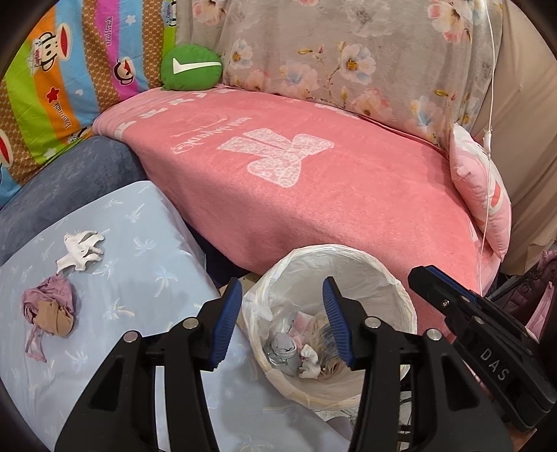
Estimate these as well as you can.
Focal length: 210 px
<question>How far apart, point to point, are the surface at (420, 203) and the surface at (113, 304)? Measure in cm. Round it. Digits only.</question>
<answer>63</answer>
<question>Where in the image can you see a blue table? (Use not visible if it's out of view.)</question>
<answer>(146, 278)</answer>
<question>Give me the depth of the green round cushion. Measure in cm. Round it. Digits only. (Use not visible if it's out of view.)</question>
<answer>81</answer>
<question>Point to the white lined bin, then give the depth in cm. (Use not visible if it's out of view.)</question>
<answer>(376, 264), 33 cm</answer>
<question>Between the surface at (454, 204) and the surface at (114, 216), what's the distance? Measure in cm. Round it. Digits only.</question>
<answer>82</answer>
